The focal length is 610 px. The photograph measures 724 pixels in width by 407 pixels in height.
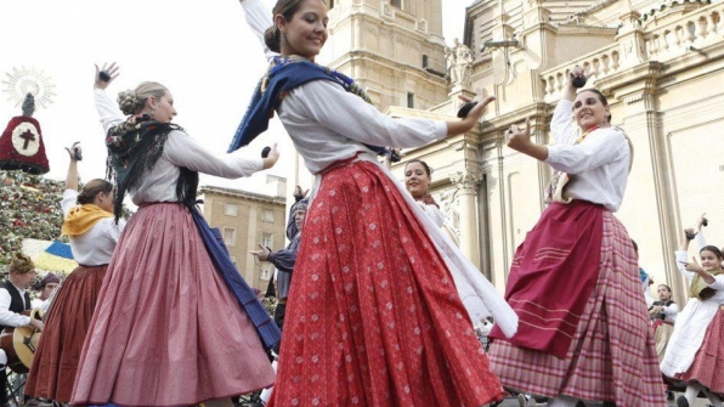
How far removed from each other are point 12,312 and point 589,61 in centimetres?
1392

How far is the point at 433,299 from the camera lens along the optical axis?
2167 mm

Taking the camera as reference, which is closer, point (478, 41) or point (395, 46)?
point (395, 46)

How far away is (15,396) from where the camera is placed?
6137 mm

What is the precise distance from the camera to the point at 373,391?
2.03 metres

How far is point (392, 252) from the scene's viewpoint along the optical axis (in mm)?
2235

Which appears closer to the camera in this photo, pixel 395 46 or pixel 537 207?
pixel 537 207

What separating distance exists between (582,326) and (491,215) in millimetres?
14743

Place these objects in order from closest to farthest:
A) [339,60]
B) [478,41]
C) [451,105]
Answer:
[451,105]
[339,60]
[478,41]

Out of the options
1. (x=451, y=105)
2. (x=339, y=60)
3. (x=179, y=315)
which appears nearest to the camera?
(x=179, y=315)

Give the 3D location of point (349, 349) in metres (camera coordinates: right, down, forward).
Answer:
(-0.04, 0.51, 2.12)

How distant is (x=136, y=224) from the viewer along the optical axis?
3489 millimetres

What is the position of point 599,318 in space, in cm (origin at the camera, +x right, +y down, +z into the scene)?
(116, 56, 296)

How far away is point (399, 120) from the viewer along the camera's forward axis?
228 cm

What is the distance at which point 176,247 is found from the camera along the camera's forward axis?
11.1ft

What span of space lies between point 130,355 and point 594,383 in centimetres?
226

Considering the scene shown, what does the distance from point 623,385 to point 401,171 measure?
18.2 meters

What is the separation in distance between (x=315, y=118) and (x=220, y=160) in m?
1.23

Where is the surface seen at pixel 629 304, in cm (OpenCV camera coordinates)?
(132, 50, 298)

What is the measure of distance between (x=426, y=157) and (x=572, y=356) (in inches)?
659

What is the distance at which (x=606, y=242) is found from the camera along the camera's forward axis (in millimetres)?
3066

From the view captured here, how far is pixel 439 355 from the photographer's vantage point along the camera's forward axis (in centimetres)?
212

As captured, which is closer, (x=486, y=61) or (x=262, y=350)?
(x=262, y=350)
